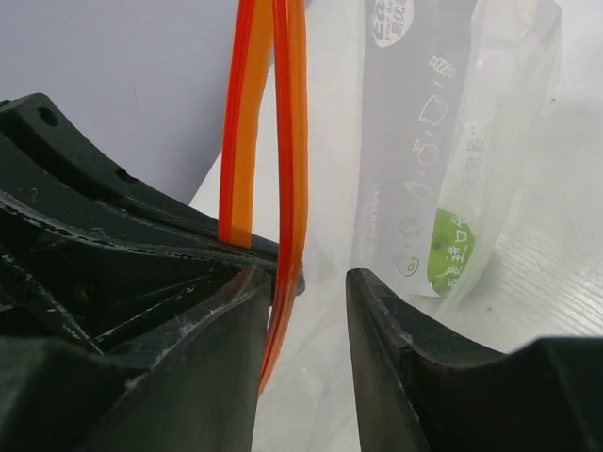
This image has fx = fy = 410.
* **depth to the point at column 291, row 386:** 40 cm
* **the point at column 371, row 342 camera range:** 9 cm
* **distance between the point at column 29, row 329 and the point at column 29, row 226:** 4 cm
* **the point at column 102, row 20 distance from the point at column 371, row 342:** 51 cm
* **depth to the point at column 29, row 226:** 12 cm
